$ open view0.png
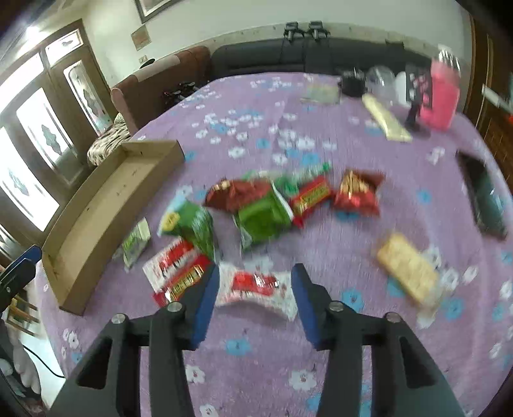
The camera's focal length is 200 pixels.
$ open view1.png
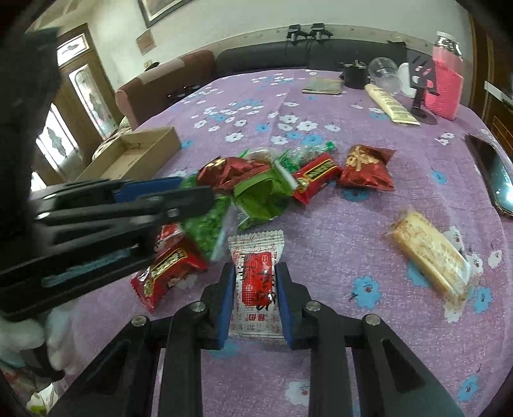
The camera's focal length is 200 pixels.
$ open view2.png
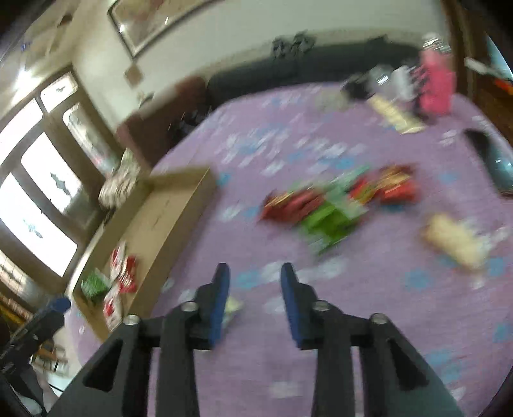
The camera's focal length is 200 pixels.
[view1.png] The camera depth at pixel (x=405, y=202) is 14 centimeters.
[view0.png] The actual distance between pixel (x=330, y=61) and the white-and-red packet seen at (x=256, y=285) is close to 139 centimeters.
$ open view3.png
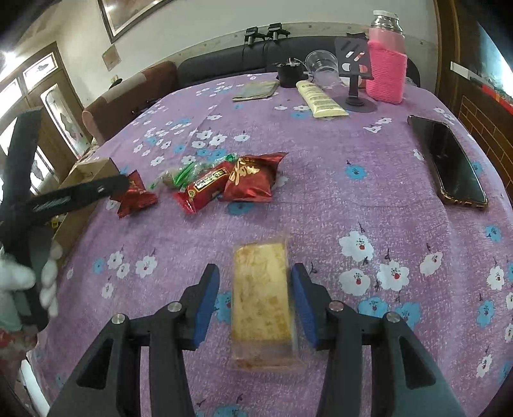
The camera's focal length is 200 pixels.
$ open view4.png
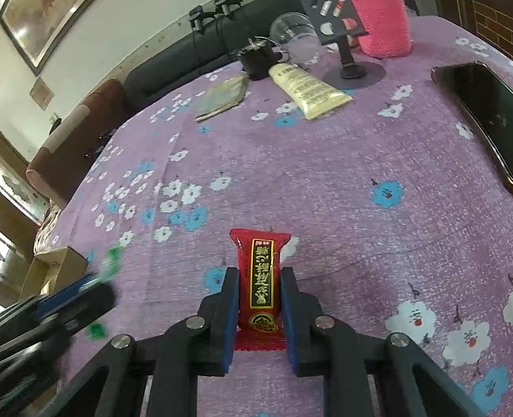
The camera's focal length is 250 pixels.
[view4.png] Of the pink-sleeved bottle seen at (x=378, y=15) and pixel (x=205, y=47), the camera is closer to the pink-sleeved bottle seen at (x=378, y=15).
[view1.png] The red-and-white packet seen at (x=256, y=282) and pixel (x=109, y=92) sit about 365 centimeters from each other.
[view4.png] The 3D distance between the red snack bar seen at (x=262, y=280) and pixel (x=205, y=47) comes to 140 centimeters.
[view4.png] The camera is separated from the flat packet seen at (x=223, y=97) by 36 centimeters.
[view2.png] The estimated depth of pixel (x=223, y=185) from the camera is 31 centimeters.
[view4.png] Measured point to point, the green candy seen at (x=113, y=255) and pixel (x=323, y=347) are 26 centimeters apart.
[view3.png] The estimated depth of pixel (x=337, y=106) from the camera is 24 centimeters.
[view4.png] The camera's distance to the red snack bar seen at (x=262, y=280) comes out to 11 centimeters.
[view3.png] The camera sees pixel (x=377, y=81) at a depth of 23 centimeters.
